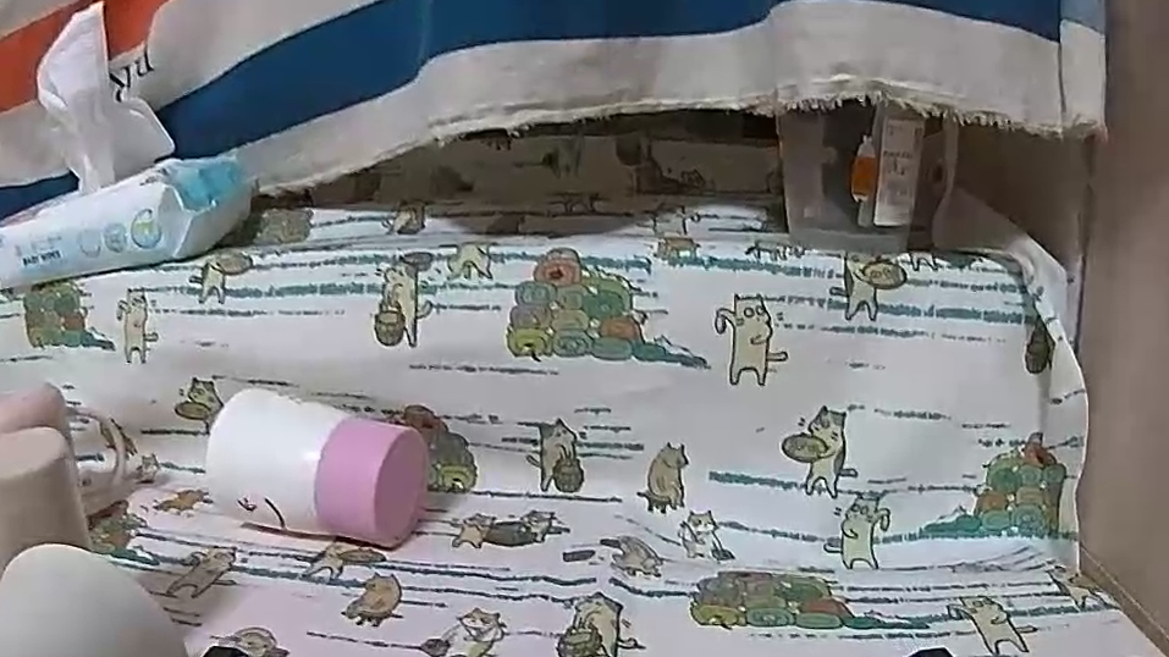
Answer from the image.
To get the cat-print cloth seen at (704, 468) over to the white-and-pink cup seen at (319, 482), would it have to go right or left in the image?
left
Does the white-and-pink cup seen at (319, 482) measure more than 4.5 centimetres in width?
Yes.
